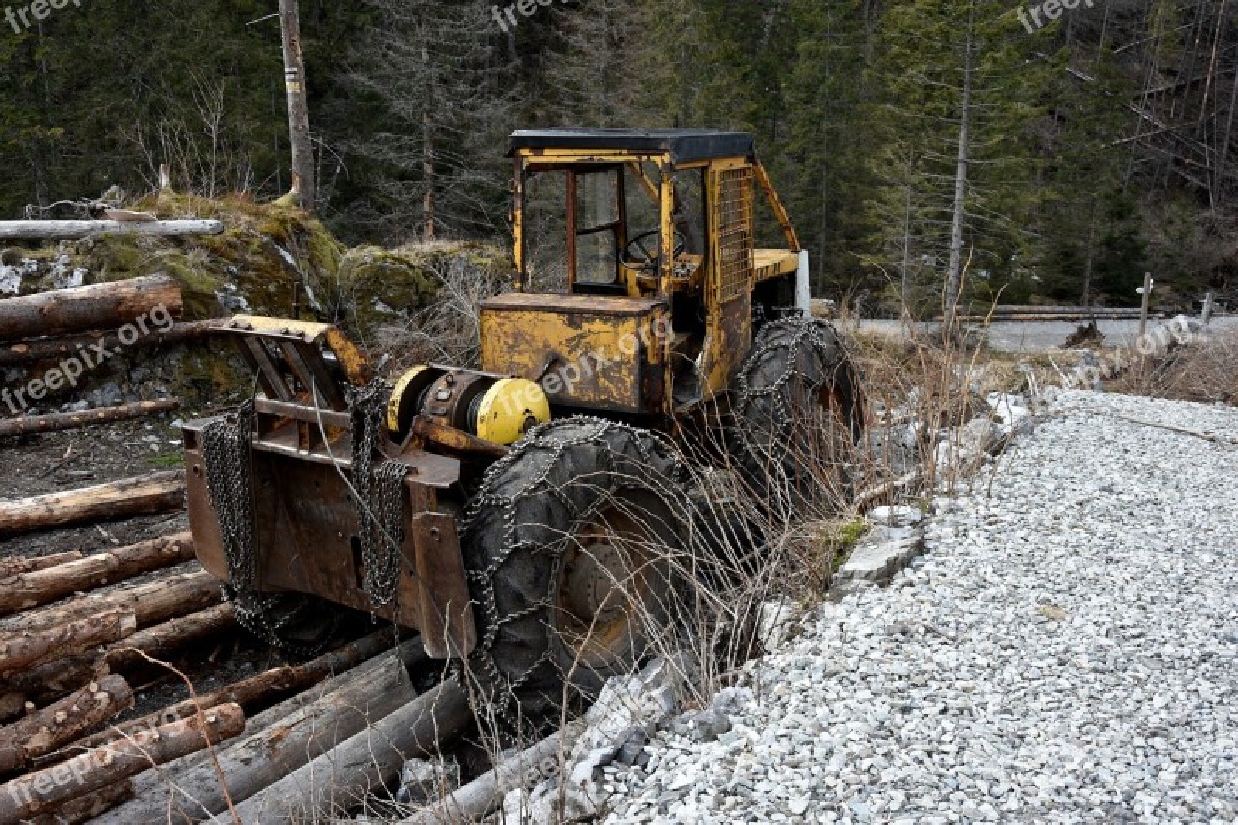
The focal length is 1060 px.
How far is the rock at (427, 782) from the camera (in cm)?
478.5
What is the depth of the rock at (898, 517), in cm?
593.8
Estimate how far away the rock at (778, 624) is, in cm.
489.3
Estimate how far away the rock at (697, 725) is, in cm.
400.8
